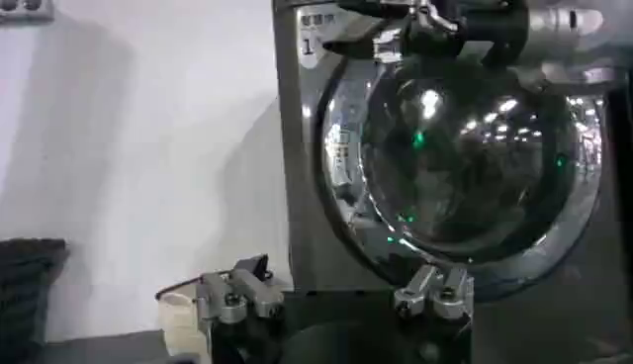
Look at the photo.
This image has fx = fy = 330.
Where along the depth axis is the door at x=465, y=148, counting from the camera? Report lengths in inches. 26.7
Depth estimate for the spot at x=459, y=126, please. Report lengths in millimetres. 675
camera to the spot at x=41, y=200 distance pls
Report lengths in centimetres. 129.5
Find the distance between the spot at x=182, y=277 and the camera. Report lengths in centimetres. 130.6
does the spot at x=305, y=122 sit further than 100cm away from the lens No
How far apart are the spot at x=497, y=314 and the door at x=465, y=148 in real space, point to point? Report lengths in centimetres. 33.7
